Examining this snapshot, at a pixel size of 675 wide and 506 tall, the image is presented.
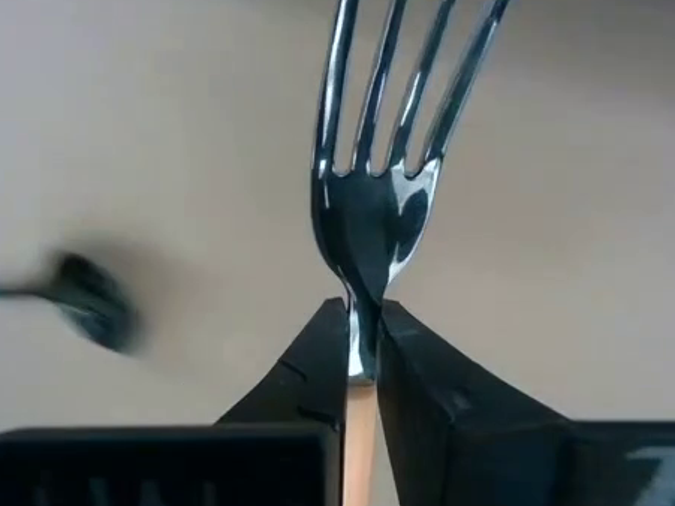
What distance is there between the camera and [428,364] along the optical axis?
74mm

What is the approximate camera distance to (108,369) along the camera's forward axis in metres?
0.229

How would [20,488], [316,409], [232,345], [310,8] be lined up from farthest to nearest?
[232,345]
[310,8]
[316,409]
[20,488]

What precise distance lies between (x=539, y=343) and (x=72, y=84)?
18.9cm

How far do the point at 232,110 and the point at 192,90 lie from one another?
0.050 ft

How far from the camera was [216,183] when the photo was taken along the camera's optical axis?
0.565ft

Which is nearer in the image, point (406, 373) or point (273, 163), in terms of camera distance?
point (406, 373)

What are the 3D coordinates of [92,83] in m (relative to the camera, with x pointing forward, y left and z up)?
(0.166, 0.086, 0.060)

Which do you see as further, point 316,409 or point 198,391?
point 198,391

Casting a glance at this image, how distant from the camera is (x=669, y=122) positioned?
133 millimetres

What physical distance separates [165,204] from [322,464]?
0.529ft

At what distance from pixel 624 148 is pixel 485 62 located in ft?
0.153

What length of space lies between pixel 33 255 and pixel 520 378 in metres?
0.207

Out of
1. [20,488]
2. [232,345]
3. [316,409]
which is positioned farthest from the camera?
[232,345]

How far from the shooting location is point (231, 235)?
0.180 meters

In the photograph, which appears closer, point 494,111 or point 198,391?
point 494,111

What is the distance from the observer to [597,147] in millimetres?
140

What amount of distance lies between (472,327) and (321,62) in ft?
0.340

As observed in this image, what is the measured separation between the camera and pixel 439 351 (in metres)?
0.079

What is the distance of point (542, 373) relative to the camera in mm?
176

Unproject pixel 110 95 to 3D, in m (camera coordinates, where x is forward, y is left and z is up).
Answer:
(0.167, 0.080, 0.055)

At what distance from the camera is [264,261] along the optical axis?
0.182 m

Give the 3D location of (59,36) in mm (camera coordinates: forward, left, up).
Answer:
(162, 95, 74)
